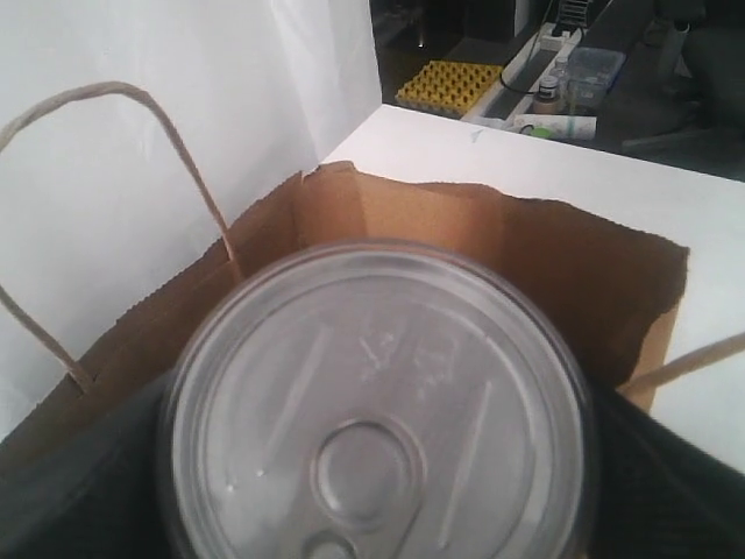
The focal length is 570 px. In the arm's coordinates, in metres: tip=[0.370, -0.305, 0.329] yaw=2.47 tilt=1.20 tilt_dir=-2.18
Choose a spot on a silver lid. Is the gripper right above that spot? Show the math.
Silver lid: pixel (378, 408)
Going straight down, the gripper lands: below the picture
Offset right in the picture ≈ 0.003 m
Offset up in the picture ≈ -0.015 m, after correcting for the viewing angle (in raw pixels, the point is above the landing spot)
Picture right, in the arm's axes = (cos(yaw), sin(yaw)) = (cos(2.47), sin(2.47)) = (-0.783, 0.622)
Picture up, in the arm's axes = (-sin(yaw), cos(yaw)) = (-0.622, -0.783)
Move = offset right * picture right + offset up * picture up = 0.003 * (-0.783, 0.622) + (-0.015) * (-0.622, -0.783) = (0.007, 0.014) m
Target = tip + move = (0.370, -0.305) + (0.007, 0.014) = (0.377, -0.291) m
Distance to move = sqrt(0.007^2 + 0.014^2) = 0.016 m
Lined up (within 0.02 m)? 0.016 < 0.02, so yes
